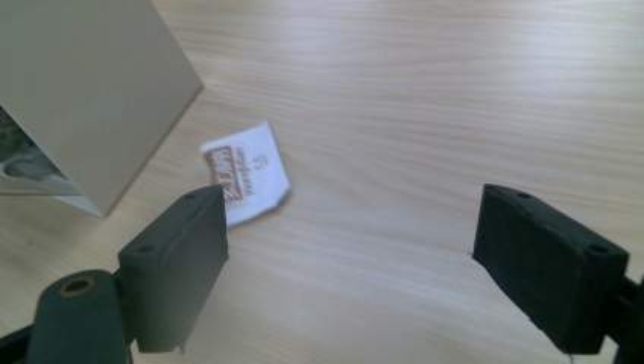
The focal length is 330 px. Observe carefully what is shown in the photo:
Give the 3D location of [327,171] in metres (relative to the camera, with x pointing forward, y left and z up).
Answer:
(0.202, -0.004, 0.006)

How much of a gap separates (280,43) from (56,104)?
166 millimetres

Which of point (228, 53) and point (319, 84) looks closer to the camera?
point (319, 84)

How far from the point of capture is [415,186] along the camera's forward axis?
0.186m

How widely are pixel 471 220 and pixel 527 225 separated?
9.7 centimetres

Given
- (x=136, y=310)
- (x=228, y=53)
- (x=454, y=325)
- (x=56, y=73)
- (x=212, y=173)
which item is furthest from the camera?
(x=228, y=53)

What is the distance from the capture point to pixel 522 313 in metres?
0.146

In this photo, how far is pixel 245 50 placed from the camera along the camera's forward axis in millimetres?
280

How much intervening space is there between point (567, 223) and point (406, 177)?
0.117 metres

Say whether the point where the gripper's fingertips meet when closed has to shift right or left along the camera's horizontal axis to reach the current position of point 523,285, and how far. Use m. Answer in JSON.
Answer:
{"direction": "right", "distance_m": 0.040}

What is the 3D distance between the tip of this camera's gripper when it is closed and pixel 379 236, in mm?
71

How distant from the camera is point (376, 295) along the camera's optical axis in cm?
16.1

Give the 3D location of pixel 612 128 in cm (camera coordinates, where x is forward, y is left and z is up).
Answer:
(18.0, -16.0, 2.9)

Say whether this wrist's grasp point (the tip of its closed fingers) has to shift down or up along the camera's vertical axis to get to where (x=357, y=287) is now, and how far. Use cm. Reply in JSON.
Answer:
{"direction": "down", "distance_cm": 4.6}

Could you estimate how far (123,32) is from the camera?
19.8 centimetres

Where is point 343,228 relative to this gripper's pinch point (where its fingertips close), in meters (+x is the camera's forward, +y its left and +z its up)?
(0.069, -0.004, -0.019)

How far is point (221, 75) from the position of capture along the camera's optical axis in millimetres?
270

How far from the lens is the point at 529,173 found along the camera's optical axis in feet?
0.580

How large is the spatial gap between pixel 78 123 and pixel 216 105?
3.61 inches

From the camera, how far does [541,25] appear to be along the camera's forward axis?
0.748 feet

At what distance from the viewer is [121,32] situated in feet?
0.646

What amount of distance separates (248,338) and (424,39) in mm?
230

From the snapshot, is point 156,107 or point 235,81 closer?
point 156,107

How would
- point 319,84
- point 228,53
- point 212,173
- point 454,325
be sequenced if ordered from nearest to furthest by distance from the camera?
point 454,325, point 212,173, point 319,84, point 228,53

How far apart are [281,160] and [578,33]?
213mm

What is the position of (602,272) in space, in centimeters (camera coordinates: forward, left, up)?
(6.3, -5.4, -1.8)

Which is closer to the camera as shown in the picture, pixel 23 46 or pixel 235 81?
pixel 23 46
